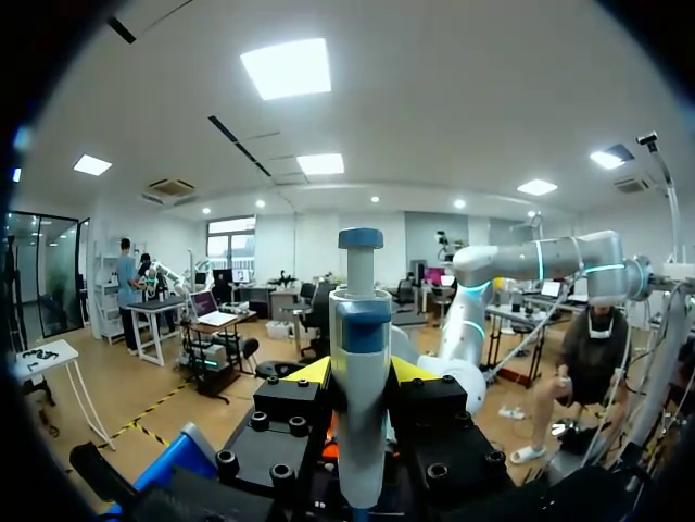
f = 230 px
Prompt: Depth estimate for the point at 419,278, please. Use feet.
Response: 17.1

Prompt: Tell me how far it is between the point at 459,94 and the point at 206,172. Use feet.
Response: 10.9

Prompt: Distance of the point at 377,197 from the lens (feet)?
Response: 14.3

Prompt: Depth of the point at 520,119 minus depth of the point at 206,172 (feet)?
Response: -3.7

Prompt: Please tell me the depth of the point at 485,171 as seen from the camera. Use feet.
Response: 9.5

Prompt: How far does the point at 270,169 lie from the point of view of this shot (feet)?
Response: 9.7

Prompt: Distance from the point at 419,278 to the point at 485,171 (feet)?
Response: 9.5

